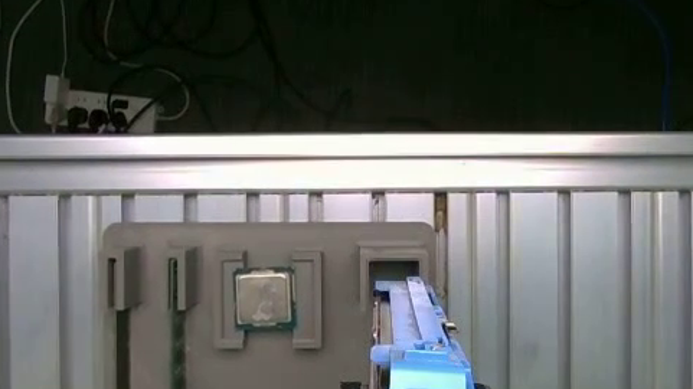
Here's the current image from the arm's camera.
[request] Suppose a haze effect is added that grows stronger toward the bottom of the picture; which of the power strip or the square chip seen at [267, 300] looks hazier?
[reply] the square chip
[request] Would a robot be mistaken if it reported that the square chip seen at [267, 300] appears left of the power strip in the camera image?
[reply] yes
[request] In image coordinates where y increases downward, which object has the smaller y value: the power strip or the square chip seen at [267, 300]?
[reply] the power strip
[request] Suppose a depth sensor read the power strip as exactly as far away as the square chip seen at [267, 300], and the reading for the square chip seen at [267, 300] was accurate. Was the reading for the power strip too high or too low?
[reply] too low
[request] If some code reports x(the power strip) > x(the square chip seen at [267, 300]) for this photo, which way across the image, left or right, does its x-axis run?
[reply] left
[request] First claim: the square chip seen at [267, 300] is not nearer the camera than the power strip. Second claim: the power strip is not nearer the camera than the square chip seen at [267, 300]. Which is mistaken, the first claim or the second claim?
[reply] the first claim
